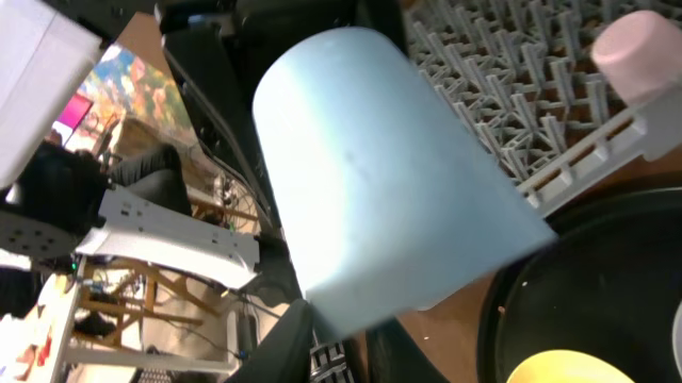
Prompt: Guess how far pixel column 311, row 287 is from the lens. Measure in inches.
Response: 3.4 inches

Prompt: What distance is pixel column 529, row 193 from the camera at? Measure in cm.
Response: 36.6 centimetres

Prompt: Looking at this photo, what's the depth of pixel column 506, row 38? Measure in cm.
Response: 50.0 centimetres

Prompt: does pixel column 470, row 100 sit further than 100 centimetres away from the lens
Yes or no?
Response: No

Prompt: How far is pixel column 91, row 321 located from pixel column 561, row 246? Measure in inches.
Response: 93.5 inches

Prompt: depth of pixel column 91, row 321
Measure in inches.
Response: 76.8 inches

